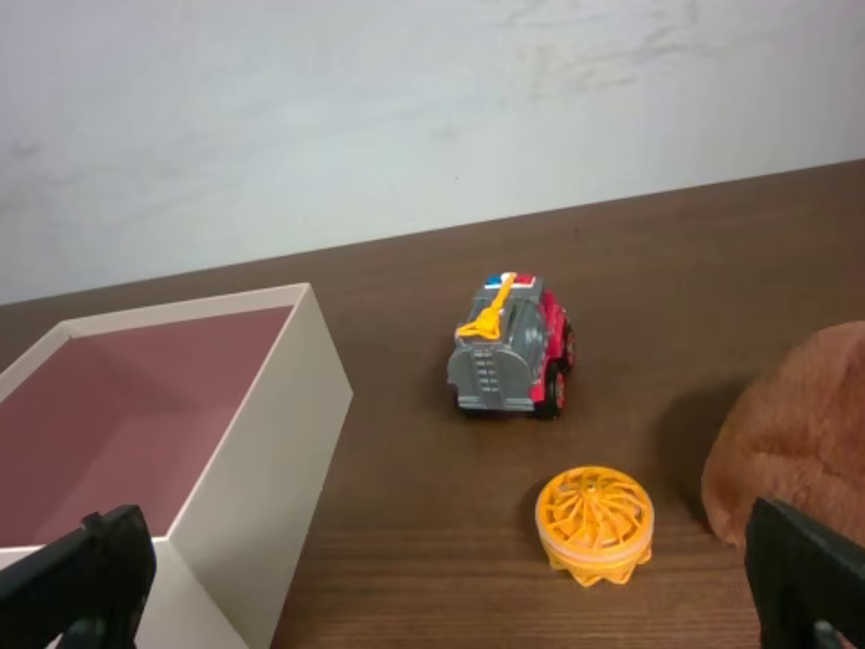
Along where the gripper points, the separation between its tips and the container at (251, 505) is 0.139 m.
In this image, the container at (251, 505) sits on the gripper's left.
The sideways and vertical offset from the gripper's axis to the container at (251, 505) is 0.085 m to the left and 0.119 m down.
